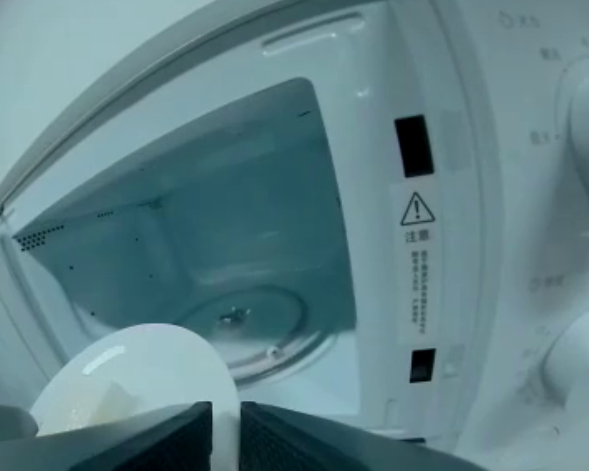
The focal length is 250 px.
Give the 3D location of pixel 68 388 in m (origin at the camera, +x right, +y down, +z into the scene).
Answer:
(-0.140, 0.096, 0.099)

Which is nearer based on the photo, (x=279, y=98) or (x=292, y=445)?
(x=292, y=445)

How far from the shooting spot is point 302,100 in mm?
111

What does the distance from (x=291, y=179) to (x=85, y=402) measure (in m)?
0.350

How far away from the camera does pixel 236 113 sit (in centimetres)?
11.1

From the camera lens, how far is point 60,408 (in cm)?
8.9

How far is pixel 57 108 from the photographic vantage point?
0.348ft

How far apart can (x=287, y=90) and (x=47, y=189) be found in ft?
0.564

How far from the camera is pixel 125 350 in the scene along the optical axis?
124 millimetres

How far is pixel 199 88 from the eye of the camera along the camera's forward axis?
0.101 meters

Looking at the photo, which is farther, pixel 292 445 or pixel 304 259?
pixel 304 259

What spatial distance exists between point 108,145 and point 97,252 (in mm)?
228

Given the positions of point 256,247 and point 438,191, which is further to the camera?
point 256,247

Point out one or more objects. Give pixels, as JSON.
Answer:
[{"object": "glass turntable", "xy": [253, 315]}]

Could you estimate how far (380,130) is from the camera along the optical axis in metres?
0.098

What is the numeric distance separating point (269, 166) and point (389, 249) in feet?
0.954

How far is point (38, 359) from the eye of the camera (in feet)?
0.481

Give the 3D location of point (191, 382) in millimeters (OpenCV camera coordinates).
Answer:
(-53, 80, 114)
